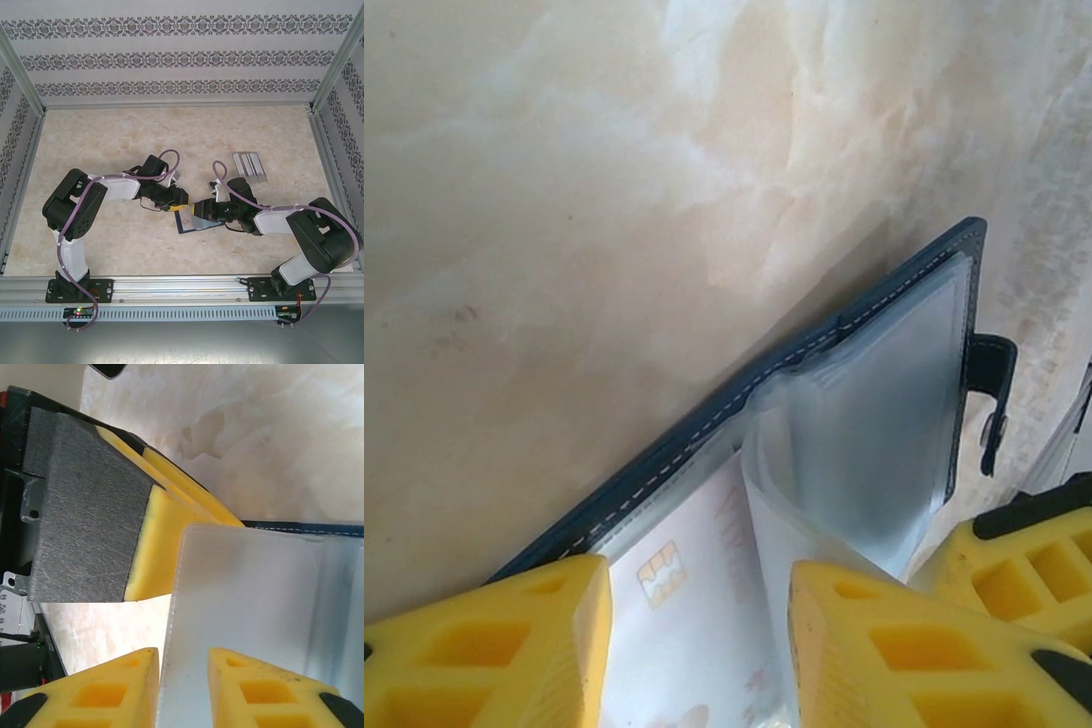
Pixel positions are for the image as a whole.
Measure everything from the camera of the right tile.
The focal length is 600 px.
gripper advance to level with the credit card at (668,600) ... 0.014 m
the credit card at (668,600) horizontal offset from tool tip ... left: 0.006 m
